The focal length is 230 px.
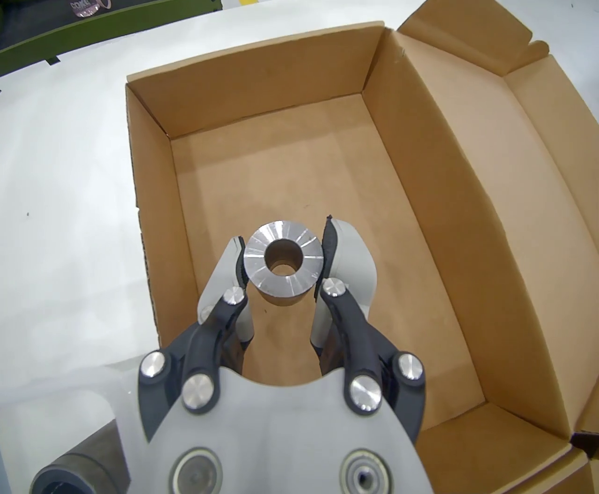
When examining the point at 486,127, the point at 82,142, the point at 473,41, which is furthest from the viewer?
the point at 82,142

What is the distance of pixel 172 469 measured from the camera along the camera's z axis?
0.043 metres

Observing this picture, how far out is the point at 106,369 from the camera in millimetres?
173

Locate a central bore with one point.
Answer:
(284,256)

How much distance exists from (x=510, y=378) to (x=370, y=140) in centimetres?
22.0

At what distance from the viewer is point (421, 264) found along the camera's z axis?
0.188 meters

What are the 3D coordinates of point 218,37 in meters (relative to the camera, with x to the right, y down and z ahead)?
(-0.085, -0.232, 0.251)

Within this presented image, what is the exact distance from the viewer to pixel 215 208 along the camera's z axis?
0.199m

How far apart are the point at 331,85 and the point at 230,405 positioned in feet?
0.816

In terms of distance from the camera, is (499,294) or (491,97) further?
(491,97)

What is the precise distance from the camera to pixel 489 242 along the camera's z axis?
0.452ft

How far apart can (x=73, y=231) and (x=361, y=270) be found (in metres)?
0.257

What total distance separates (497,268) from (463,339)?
2.92 inches

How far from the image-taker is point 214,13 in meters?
0.260

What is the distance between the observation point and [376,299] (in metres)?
0.181

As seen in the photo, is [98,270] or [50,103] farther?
[50,103]

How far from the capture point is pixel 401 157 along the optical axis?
0.196 metres

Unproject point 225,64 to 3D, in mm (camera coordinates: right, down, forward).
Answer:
(-50, -130, 166)
